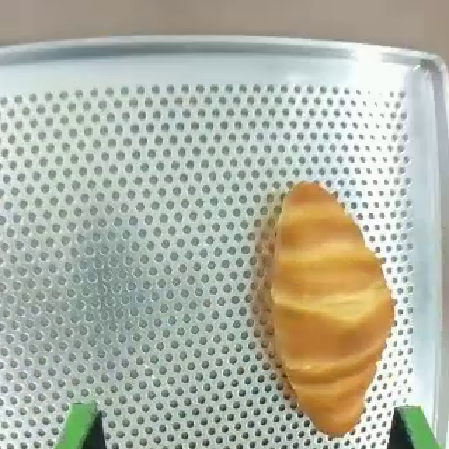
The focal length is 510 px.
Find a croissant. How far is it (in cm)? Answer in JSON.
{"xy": [330, 295], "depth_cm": 24.8}
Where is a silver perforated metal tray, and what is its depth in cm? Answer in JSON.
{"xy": [34, 225], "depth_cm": 24.8}
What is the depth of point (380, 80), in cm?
29.2
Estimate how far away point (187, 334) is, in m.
0.28
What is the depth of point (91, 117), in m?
0.25
